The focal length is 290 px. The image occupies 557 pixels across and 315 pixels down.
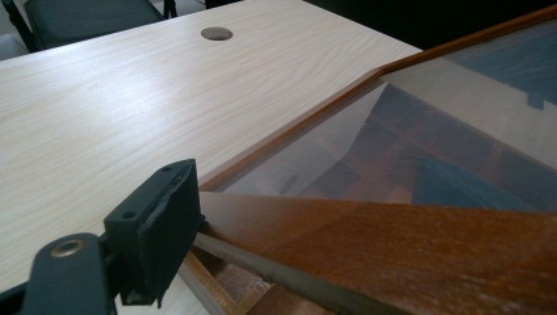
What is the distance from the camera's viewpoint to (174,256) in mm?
75

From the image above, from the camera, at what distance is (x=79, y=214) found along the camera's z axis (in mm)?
217

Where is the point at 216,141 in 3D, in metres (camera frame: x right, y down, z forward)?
(-0.063, -0.017, 0.287)

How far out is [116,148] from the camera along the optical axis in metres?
0.265

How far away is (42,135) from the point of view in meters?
0.267

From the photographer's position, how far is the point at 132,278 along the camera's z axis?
0.208ft

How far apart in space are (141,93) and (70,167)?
0.117 meters

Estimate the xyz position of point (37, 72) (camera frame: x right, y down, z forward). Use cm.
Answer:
(-28.2, -9.9, 33.0)

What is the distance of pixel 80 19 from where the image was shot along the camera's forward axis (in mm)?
921

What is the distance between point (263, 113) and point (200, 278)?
211 mm

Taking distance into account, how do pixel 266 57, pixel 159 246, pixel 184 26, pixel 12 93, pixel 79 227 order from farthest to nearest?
1. pixel 184 26
2. pixel 266 57
3. pixel 12 93
4. pixel 79 227
5. pixel 159 246

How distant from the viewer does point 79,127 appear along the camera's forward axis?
0.916 feet

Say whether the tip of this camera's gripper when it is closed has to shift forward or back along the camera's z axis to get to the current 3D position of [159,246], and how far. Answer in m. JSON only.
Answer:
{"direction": "back", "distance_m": 0.045}

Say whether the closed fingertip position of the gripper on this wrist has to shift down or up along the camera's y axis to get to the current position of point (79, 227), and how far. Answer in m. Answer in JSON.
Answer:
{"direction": "down", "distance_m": 0.045}

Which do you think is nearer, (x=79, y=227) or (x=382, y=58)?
(x=79, y=227)

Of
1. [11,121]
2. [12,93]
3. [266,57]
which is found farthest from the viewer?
[266,57]

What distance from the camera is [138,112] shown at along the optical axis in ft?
0.995

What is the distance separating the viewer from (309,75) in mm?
393

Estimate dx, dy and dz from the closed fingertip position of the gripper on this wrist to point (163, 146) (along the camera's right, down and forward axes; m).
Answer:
(-0.121, -0.018, 0.161)

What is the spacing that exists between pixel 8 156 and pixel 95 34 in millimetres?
795

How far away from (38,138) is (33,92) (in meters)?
0.079

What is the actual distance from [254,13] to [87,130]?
36.6 centimetres

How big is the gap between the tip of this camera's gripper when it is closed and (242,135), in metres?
0.191

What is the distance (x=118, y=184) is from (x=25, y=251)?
0.073 m

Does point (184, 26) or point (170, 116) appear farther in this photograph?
point (184, 26)

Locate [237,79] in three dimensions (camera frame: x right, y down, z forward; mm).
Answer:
(-53, -101, 367)

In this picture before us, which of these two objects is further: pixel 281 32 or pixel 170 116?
pixel 281 32
